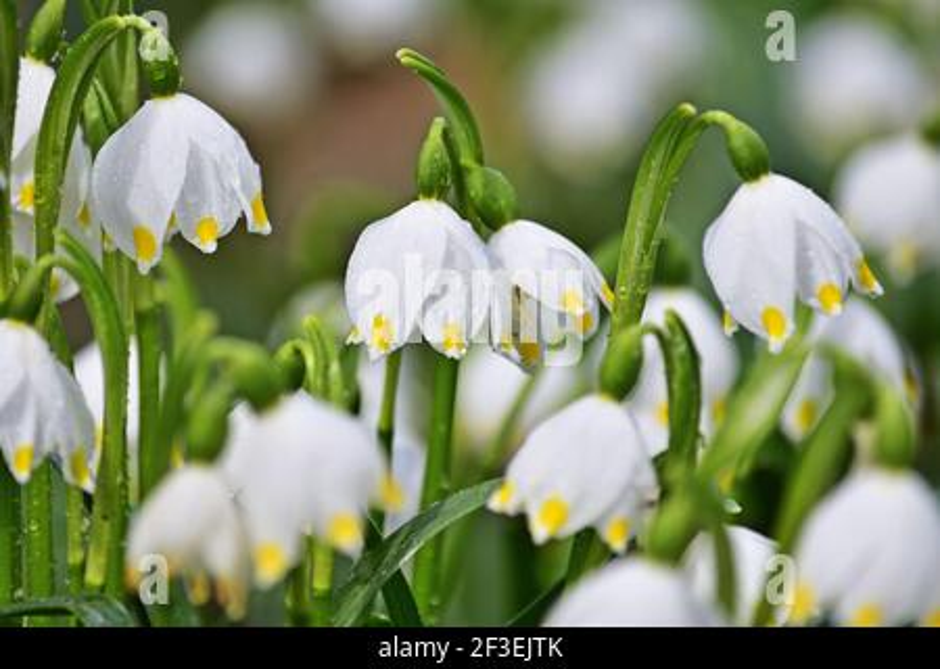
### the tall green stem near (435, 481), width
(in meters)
0.004 m.

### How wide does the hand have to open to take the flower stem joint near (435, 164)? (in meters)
0.005 m.

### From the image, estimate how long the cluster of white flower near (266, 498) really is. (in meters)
0.037 m.

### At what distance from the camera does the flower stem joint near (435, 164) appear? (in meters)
0.549 m.

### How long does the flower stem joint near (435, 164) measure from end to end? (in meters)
0.012 m.

